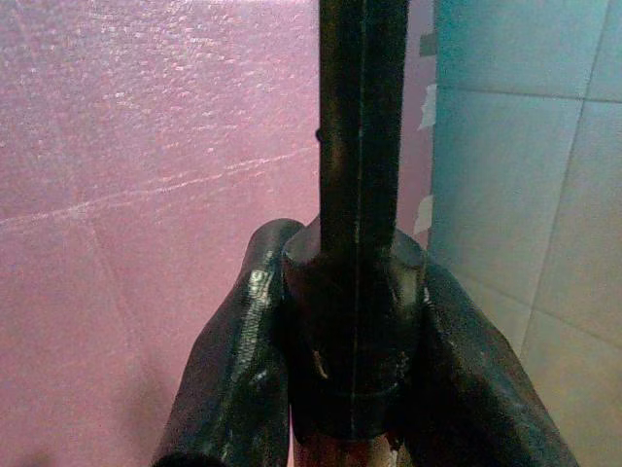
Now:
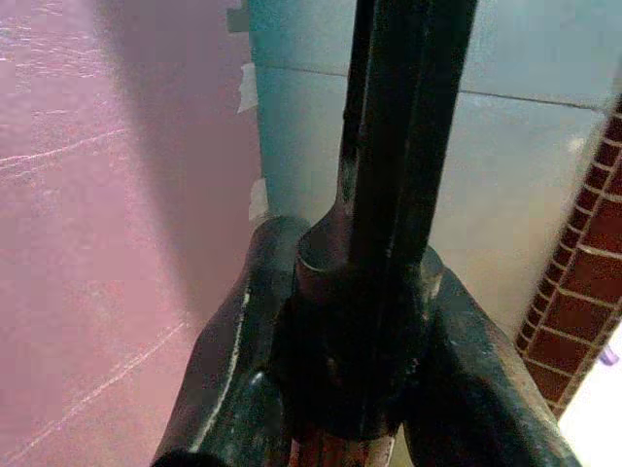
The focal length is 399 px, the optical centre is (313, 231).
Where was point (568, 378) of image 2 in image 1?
out of view
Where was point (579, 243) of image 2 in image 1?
out of view
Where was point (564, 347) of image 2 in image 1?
out of view
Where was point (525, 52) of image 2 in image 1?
out of view
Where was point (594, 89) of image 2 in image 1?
out of view
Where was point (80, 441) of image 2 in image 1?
hidden
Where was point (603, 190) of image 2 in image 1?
out of view
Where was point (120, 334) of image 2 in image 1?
hidden
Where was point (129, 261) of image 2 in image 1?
hidden
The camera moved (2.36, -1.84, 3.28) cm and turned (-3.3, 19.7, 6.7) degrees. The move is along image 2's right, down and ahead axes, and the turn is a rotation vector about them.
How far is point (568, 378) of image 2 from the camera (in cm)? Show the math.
Same point in image 1: out of view, so can't triangulate
Depth ≈ 37.9 cm
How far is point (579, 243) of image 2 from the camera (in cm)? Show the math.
Same point in image 1: out of view, so can't triangulate
Depth ≈ 31.7 cm
